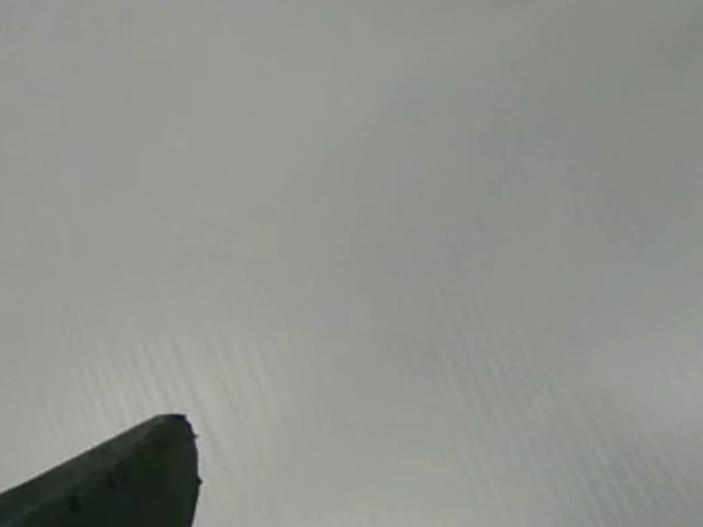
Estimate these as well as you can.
> What distance separates the spot at pixel (136, 158) from the camera in inches? A rough figure will do. Reply in plain English.
The spot at pixel (136, 158) has a depth from the camera of 15 inches.
> what is distance of the spot at pixel (641, 95) to the camera
Measure in inches. A rough figure will do. Reply in plain English.
The depth of the spot at pixel (641, 95) is 11 inches.
> Is the spot at pixel (237, 280) more in the foreground than the spot at pixel (677, 52)? Answer yes or no.
no
> Camera-to-spot at pixel (14, 390) range in inches? A rough figure will do. Reply in plain English.
The range from the camera to the spot at pixel (14, 390) is 15 inches.
